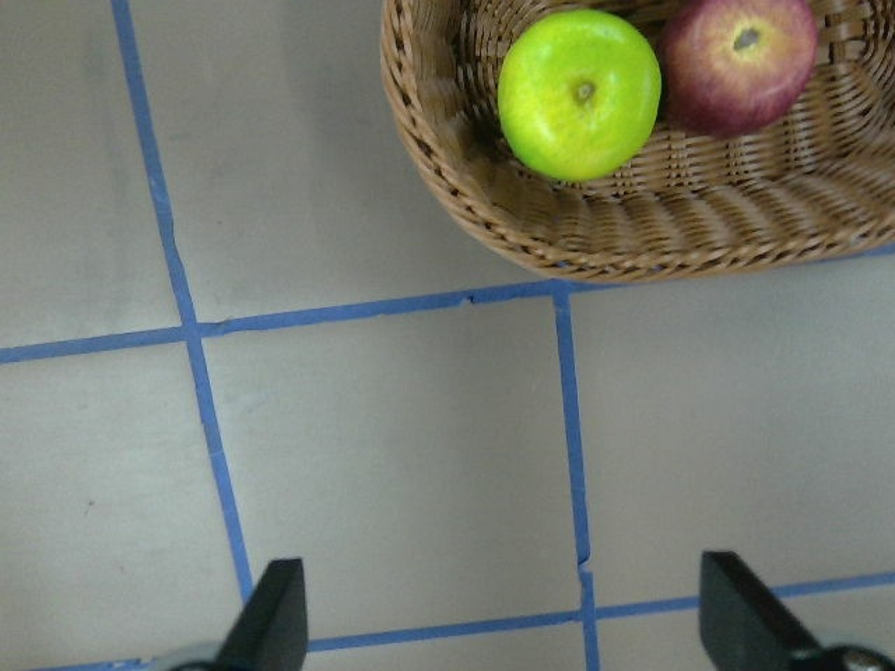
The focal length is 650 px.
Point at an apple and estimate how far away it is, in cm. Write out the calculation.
Pixel: (579, 83)
Edge pixels: (498, 95), (659, 95)
Size in pixels = 659 - 498 = 161 px
Real size ≈ 7.8 cm
Depth = focal length × real size / size in pixels = 650 × 7.8 / 161 = 31.5 cm
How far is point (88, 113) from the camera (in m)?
0.39
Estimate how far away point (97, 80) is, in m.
0.38
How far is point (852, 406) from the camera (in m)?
0.43
